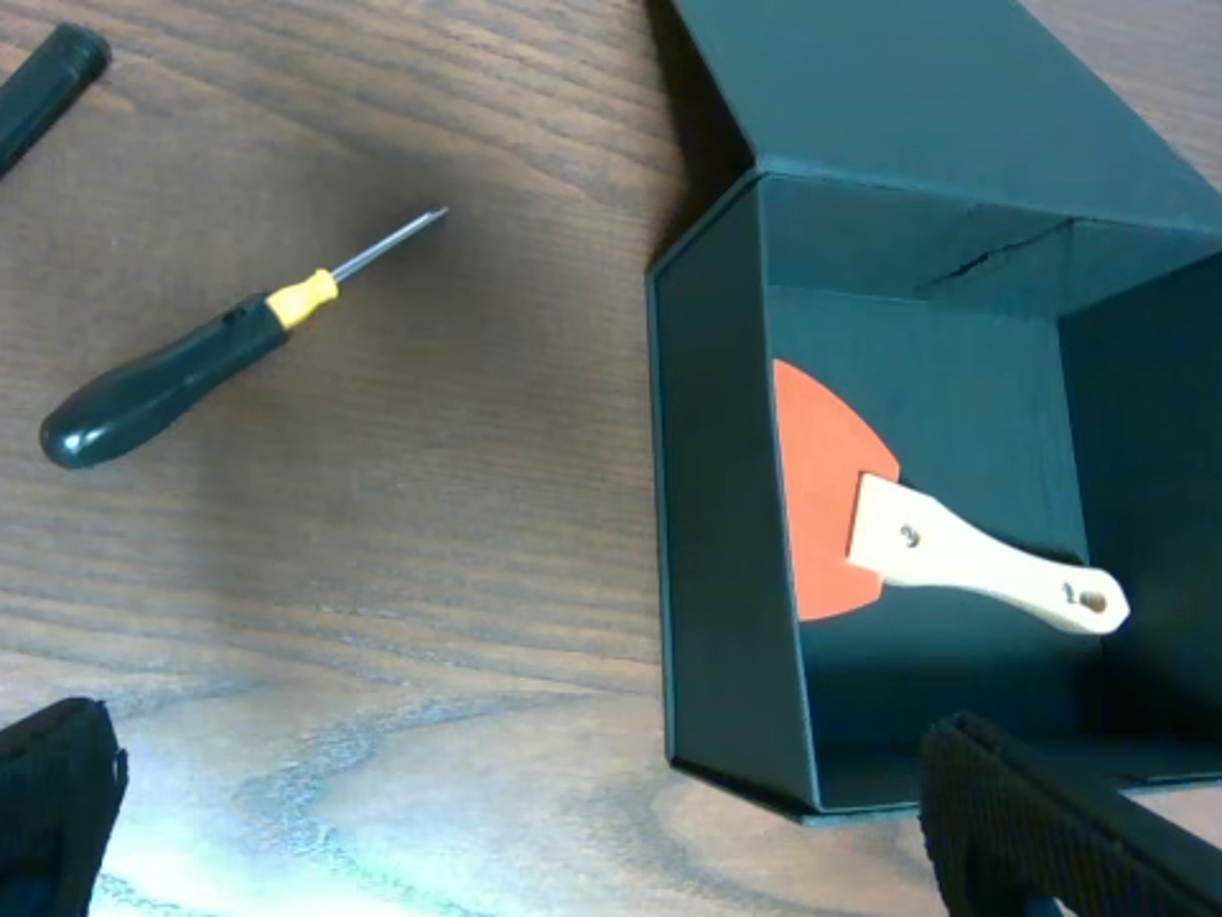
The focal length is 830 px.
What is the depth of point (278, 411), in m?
0.272
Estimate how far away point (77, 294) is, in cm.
26.1
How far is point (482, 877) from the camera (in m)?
0.263
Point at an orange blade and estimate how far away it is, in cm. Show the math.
Location: (833, 447)
Edge pixels: (832, 393), (852, 609)
Span in the image = sqrt((852 - 832)**2 + (609 - 393)**2) = 217 px
Actual span ~ 8.1 cm
Depth = focal length * actual span / span in the image = 830 * 8.1 / 217 = 31.0 cm
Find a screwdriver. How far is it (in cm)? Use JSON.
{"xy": [138, 396], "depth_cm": 24.5}
